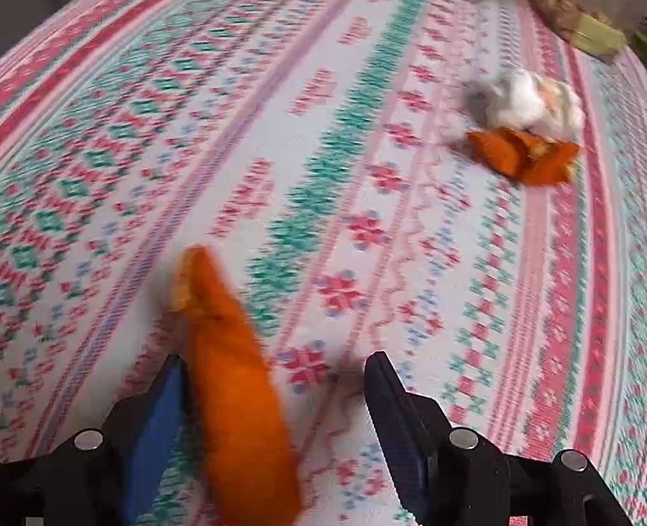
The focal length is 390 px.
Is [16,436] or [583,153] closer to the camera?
[16,436]

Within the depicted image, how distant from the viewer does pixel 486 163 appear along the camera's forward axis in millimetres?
183

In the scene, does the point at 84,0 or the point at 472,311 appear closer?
the point at 472,311

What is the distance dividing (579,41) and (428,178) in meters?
0.296

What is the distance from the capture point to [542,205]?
0.179m

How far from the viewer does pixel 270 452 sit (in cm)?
10.0

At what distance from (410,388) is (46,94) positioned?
223mm

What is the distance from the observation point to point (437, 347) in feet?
0.449

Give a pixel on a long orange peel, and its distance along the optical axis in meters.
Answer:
(234, 391), 0.103 meters

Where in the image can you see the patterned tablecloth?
[82, 175]

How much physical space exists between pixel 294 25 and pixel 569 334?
0.223 meters

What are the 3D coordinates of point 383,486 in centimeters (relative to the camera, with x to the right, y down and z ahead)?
(2.1, 7.2, 11.3)

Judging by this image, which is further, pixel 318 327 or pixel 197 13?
pixel 197 13

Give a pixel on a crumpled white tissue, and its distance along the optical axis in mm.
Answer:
(531, 103), 174 mm

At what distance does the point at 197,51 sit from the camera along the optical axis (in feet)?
0.602

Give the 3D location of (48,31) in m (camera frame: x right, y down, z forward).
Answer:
(-0.176, -0.156, 0.179)

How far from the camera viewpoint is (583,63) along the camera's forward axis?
0.884 ft

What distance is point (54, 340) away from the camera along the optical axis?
0.364ft

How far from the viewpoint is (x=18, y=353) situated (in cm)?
10.5

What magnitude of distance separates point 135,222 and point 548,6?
42.0 centimetres
